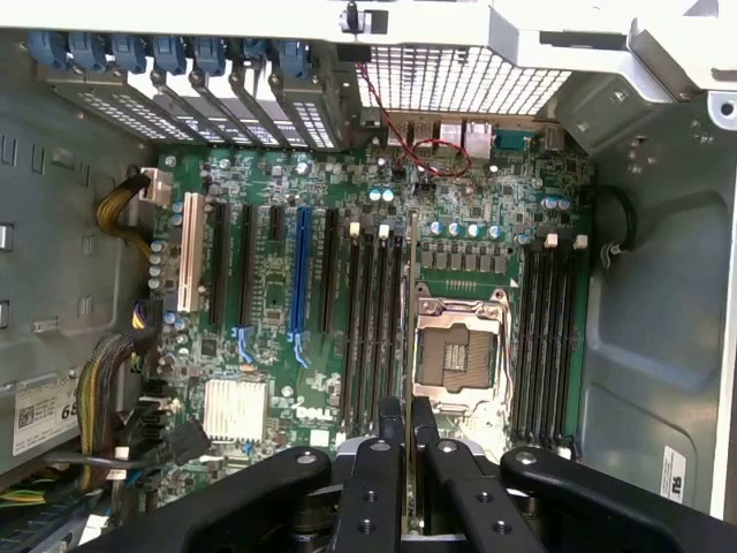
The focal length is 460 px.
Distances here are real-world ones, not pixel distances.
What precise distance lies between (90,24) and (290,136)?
13.6 centimetres

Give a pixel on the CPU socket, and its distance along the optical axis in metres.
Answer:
[460, 351], 0.326 metres

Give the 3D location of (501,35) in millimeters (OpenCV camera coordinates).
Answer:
(55, -101, 183)

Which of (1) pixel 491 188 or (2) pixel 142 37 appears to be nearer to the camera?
(2) pixel 142 37

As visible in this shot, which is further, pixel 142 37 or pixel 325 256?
pixel 325 256

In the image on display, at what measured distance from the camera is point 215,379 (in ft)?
1.11

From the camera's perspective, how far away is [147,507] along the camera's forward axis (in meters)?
0.33

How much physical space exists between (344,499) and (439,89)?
234mm

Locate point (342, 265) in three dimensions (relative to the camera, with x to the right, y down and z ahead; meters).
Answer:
(-0.018, -0.012, 0.332)

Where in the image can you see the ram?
(413,298)

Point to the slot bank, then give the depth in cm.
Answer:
[373, 323], 32.8 cm

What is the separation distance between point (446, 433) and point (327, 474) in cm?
24.6

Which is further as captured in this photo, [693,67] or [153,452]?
[153,452]

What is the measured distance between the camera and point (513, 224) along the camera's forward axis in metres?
0.33

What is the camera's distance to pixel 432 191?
0.33 metres

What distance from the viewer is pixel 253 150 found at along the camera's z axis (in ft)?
1.10

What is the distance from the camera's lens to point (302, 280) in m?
0.33

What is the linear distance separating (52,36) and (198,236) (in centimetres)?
14.7

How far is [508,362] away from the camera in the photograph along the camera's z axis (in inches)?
12.62

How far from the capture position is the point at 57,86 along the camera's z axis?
0.777 ft
